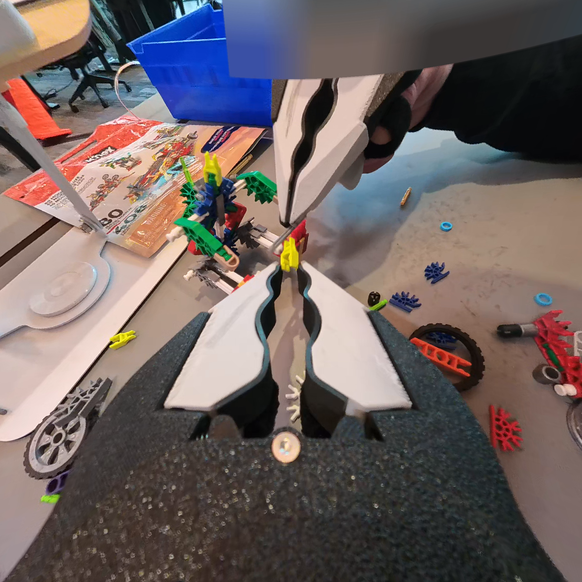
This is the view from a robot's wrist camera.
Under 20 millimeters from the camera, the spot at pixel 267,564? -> No
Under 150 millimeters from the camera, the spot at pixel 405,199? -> No
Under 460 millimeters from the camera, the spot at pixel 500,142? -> Yes
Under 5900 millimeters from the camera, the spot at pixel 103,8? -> Yes
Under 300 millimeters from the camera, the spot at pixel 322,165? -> Yes
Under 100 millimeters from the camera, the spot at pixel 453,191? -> No
